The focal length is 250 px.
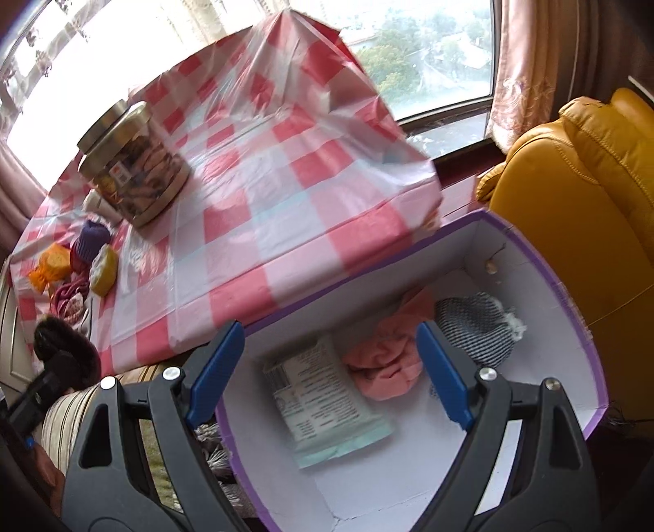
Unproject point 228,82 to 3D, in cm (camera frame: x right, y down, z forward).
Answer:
(-21.5, -36.6, 40.7)

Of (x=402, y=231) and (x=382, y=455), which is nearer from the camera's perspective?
(x=402, y=231)

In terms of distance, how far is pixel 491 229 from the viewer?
0.21m

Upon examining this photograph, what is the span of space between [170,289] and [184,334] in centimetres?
5.7

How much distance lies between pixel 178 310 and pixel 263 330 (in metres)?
0.08

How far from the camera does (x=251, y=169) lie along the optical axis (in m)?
0.28

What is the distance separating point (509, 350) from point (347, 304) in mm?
178

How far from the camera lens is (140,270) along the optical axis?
24.6 cm

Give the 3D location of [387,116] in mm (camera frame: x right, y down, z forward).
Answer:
(59, -144, 228)

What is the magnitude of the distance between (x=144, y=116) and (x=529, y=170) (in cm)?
64.1

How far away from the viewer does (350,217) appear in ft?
0.66

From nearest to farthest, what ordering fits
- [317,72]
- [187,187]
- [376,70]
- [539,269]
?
[539,269] < [317,72] < [187,187] < [376,70]

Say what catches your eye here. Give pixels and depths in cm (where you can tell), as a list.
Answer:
- packet [327, 397]: 22.7 cm
- pink cloth [388, 360]: 22.6 cm
- box [572, 327]
- brown sock [66, 348]

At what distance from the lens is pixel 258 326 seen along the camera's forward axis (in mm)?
208

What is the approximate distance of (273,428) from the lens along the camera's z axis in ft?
0.73

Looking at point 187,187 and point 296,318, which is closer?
point 296,318

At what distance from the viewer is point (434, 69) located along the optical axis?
86.7 cm

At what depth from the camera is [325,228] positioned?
0.20 m
